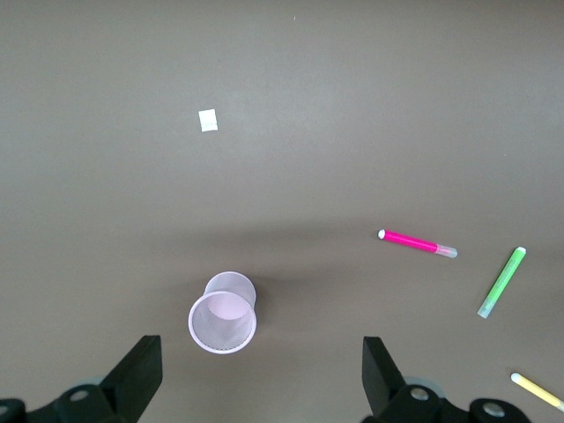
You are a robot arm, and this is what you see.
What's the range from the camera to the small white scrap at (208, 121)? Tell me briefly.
20 in.

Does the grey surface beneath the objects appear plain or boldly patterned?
Plain

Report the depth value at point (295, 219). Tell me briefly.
About 21 in from the camera.

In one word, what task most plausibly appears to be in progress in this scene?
Tidying

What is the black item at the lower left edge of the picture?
A gripper finger

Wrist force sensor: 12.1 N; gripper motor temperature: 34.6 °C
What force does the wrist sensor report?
12.1 N

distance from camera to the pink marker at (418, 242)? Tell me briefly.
Estimated at 21 in.

